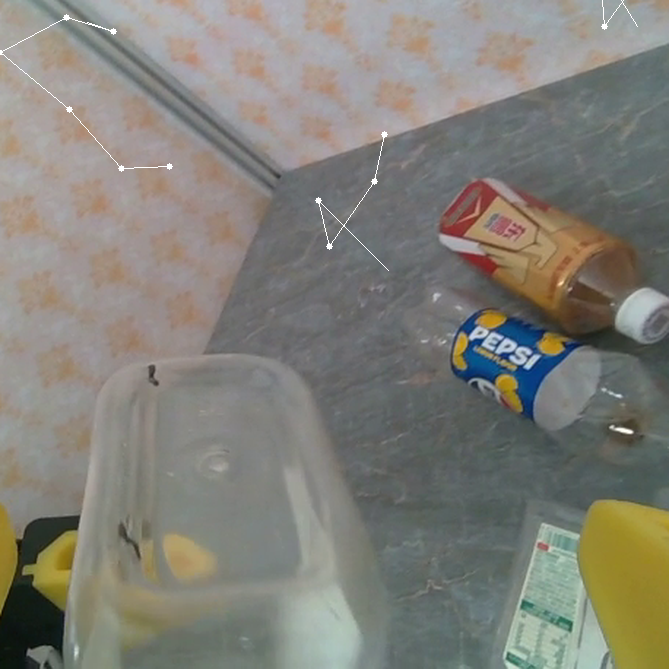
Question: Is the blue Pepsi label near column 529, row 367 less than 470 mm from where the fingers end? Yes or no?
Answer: Yes.

